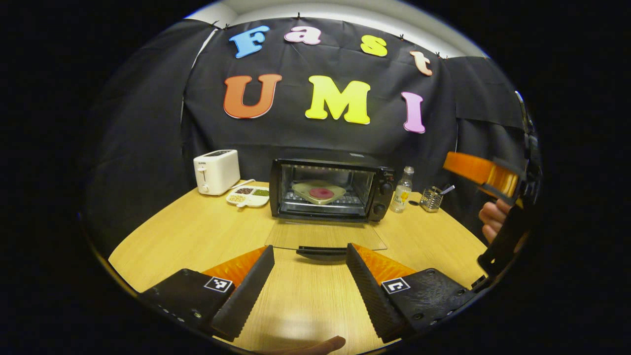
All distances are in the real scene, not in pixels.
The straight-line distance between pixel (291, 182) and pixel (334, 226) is twenty-four centimetres.
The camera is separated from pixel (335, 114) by seventy-two centimetres.
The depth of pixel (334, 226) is forty-three centimetres.
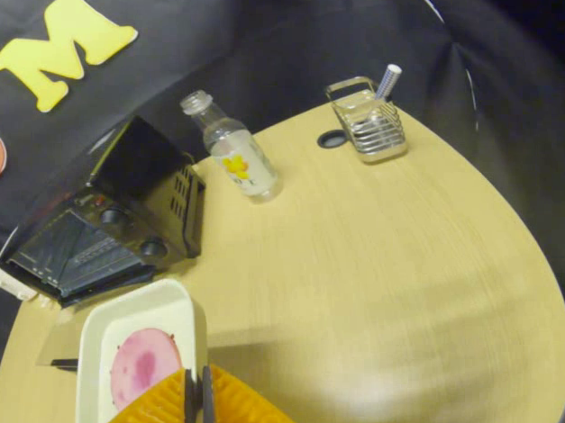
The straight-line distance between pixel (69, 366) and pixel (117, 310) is twenty-four centimetres.
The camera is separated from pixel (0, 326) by sixty-one centimetres.
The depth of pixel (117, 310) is eighteen centimetres.
